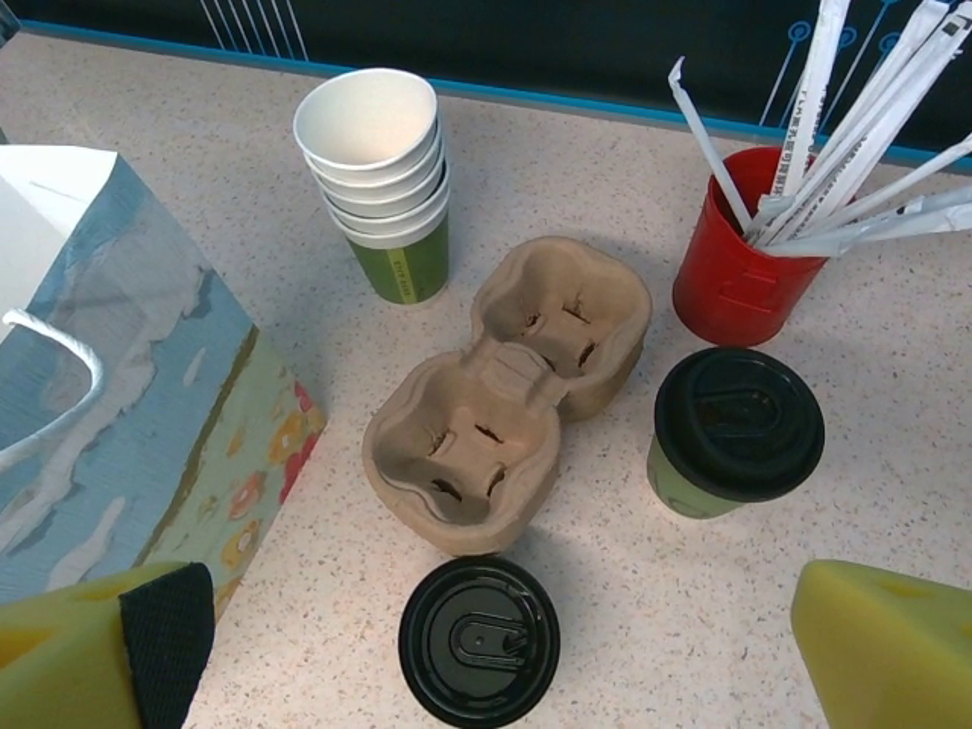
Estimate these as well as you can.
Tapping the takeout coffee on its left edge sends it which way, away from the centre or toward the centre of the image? away from the centre
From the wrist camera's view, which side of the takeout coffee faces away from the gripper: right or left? right
